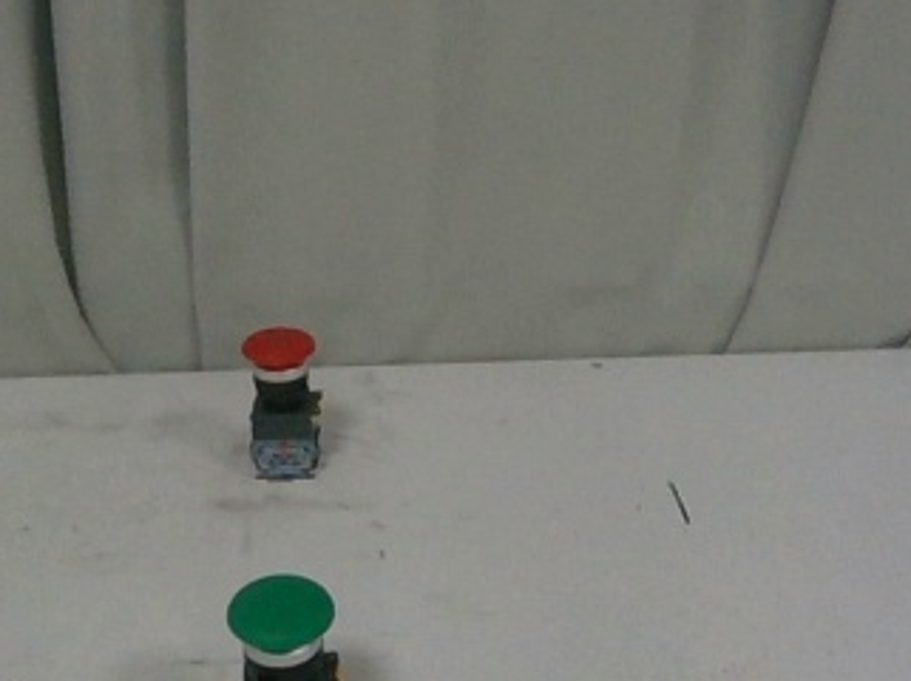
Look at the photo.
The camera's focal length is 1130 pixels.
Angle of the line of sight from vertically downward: 63°
